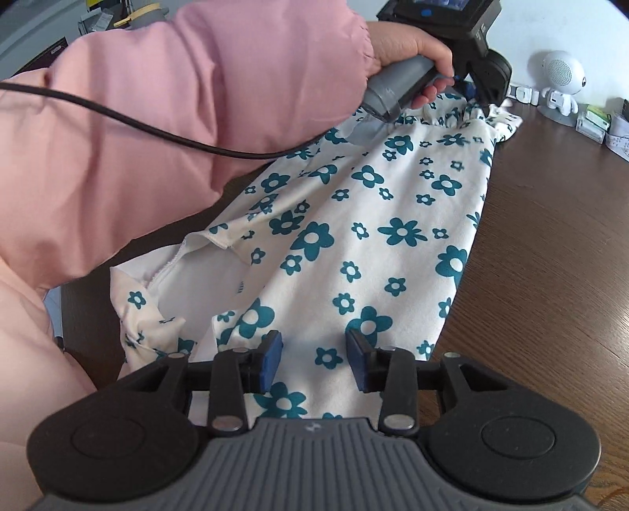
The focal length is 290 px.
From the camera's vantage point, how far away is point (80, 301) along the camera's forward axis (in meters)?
0.24

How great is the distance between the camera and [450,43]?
0.578 feet

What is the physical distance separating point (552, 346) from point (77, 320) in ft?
1.34

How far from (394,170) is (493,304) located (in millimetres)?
143

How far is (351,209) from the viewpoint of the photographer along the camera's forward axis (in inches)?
8.17

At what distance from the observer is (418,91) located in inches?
8.39

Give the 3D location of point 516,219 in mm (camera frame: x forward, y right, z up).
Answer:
(207, 171, 42)

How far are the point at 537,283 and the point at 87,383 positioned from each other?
36.1 cm

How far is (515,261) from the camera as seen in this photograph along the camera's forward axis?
0.596ft

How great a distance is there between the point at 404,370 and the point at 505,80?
28.0 cm

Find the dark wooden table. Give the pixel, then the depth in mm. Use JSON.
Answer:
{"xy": [550, 255], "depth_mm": 177}

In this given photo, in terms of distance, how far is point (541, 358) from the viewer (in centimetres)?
13.4

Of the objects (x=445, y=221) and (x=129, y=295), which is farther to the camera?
(x=445, y=221)

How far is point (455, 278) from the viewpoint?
0.17 meters

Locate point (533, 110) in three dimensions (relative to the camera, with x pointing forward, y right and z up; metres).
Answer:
(0.354, 0.384, 0.280)

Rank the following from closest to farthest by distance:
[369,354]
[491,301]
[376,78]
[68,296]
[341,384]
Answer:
[369,354] → [341,384] → [491,301] → [376,78] → [68,296]

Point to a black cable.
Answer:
[157, 133]

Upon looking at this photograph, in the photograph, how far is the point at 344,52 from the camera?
0.15 metres

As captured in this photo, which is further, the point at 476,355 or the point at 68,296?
the point at 68,296
